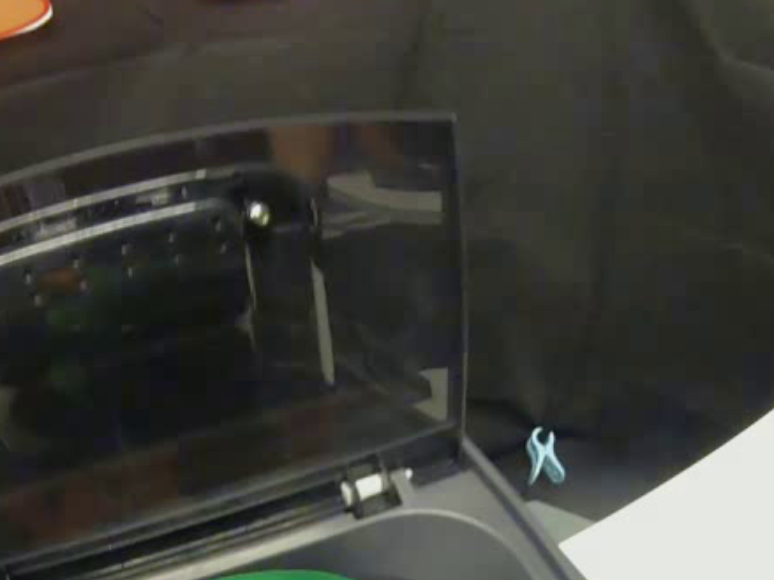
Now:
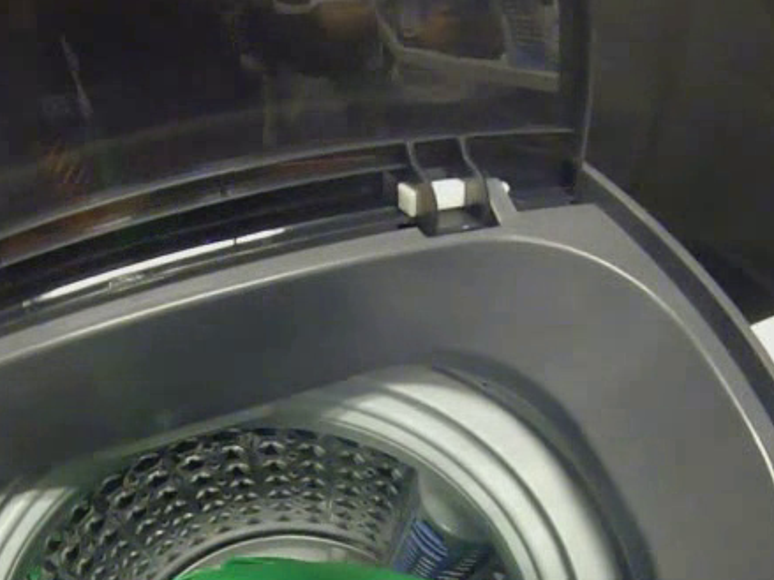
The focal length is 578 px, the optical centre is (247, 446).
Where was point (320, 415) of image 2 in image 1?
out of view
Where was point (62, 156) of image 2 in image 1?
[155, 482]
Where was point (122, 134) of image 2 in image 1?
[189, 471]
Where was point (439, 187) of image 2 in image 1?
[365, 483]
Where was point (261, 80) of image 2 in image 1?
[266, 437]
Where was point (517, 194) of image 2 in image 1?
[418, 474]
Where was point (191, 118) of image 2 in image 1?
[227, 461]
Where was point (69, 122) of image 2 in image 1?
[160, 465]
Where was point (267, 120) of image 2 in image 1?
[269, 458]
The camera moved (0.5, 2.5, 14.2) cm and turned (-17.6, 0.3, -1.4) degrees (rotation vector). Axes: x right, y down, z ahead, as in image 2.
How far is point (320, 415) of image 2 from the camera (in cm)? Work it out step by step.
Match in image 1: out of view, so can't triangulate
Depth by eye ≈ 21.7 cm
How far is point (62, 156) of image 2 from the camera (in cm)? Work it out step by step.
Match in image 1: (155, 482)
Lens distortion: too large to triangulate
Depth by eye ≈ 13.7 cm
